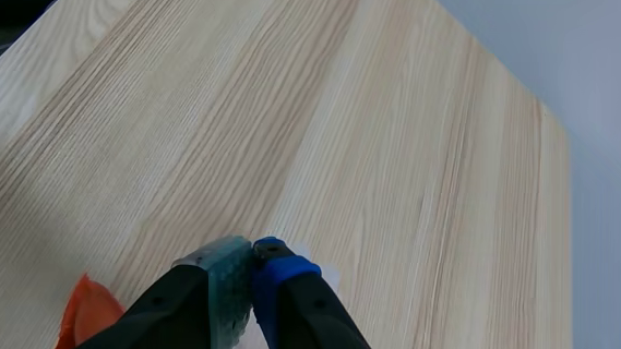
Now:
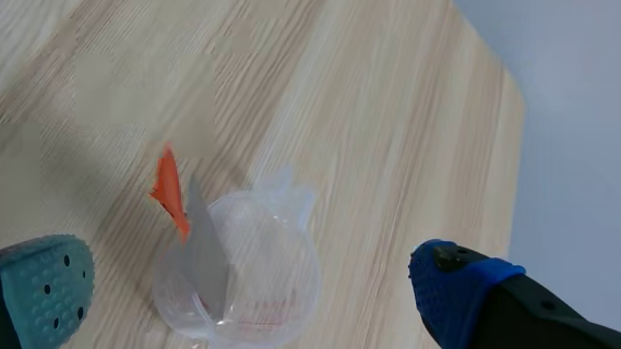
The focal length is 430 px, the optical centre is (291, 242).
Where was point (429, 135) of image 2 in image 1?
[465, 184]
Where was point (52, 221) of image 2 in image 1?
[27, 328]
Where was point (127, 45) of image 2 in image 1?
[118, 118]
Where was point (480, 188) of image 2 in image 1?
[530, 236]
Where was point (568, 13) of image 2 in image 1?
[606, 39]
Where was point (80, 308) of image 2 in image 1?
on the gripper
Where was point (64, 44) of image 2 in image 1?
[47, 124]
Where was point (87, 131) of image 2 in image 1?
[71, 218]
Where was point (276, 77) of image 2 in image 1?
[288, 137]
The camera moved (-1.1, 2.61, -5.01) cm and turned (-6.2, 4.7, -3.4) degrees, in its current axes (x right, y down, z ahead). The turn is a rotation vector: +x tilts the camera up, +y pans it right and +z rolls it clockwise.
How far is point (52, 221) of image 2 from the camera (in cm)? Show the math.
Same point in image 1: (27, 328)
Lens distortion: small
Corrected for the turn = (27, 328) rotated by (6.2, -4.7, 3.4) degrees = (-24, 266)
Shift in x = -24 − 52 = -76 px
Pixels from centre = -24 − 291 = -315 px
Depth = (focal length × move right − pixels from centre × move ahead) / shift = (430 × (-1.1) − (-315) × (-5.01)) / (-76) = (-473 − 1578.15) / (-76) = -2051.15 / (-76) = 27.0 cm
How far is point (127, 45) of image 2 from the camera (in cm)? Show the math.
Same point in image 1: (118, 118)
Lens distortion: small
Corrected for the turn = (118, 118) rotated by (6.2, -4.7, 3.4) degrees = (77, 48)
Shift in x = 77 − 127 = -50 px
Pixels from centre = 77 − 291 = -214 px
Depth = (focal length × move right − pixels from centre × move ahead) / shift = (430 × (-1.1) − (-214) × (-5.01)) / (-50) = (-473 − 1072.14) / (-50) = -1545.14 / (-50) = 30.9 cm
